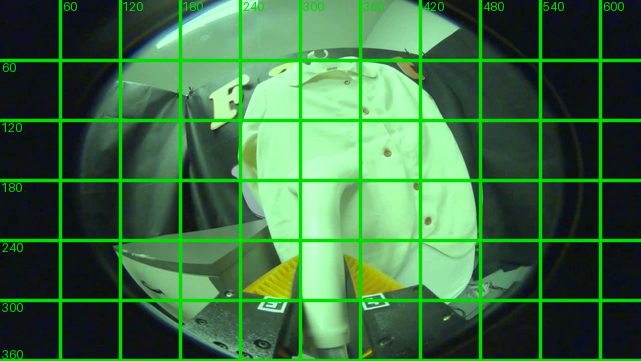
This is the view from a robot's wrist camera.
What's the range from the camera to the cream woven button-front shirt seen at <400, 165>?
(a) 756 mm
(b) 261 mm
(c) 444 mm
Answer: b
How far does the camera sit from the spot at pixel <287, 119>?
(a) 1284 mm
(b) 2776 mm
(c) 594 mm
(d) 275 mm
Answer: d
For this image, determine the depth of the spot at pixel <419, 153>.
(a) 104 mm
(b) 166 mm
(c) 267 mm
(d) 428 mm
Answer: c
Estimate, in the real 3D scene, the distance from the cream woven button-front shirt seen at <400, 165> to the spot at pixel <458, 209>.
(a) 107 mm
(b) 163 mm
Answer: b
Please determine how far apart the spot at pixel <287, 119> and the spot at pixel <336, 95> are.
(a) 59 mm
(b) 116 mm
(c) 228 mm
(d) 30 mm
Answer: b
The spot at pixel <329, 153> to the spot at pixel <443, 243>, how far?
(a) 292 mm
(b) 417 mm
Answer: a
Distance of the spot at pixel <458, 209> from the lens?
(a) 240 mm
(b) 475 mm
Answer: a
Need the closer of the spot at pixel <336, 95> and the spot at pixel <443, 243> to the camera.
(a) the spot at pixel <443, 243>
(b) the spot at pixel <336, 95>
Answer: a
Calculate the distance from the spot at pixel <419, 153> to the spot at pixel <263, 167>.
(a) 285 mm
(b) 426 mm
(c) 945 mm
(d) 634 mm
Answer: a
